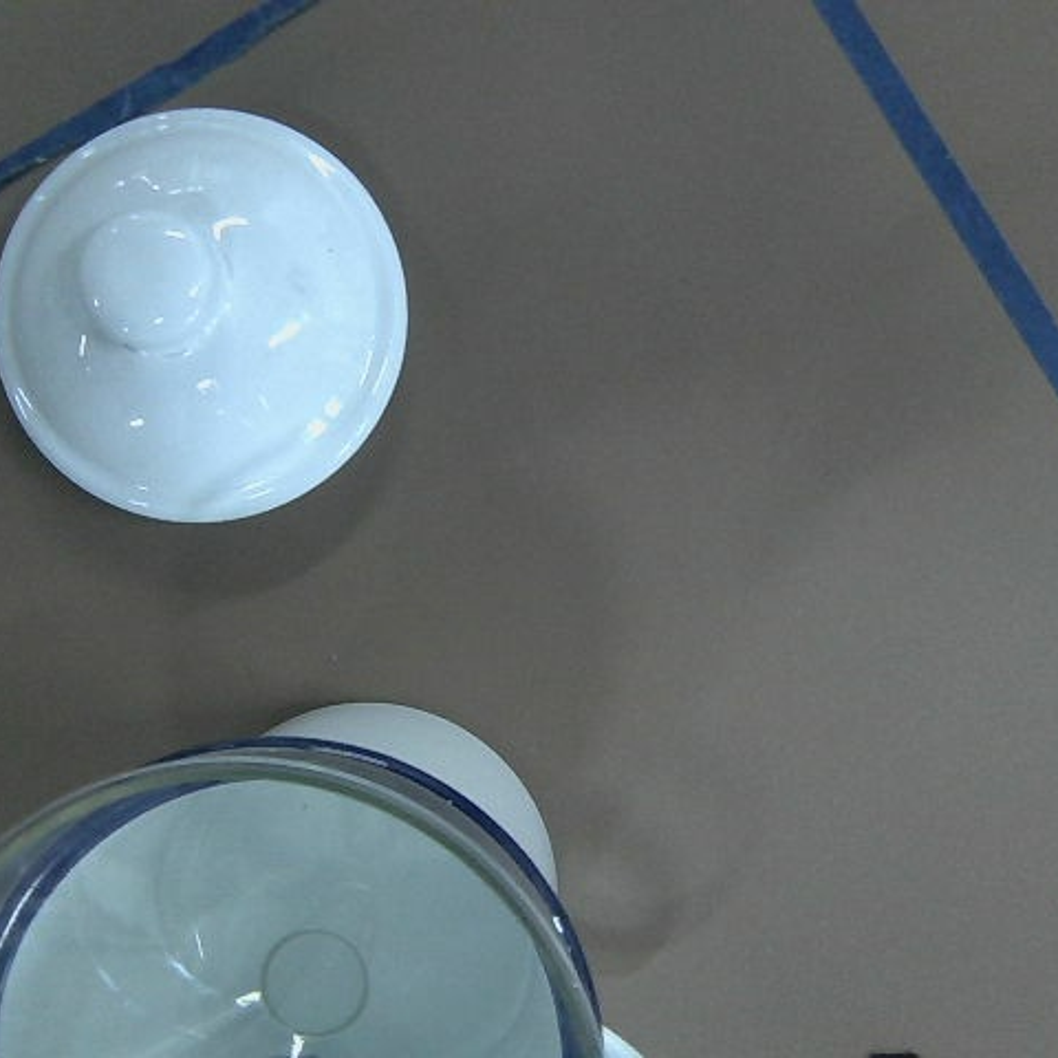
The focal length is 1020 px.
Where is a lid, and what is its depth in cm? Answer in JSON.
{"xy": [199, 309], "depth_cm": 23.7}
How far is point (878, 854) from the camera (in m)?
0.268
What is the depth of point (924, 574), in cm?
27.0
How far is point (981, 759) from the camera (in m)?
0.268
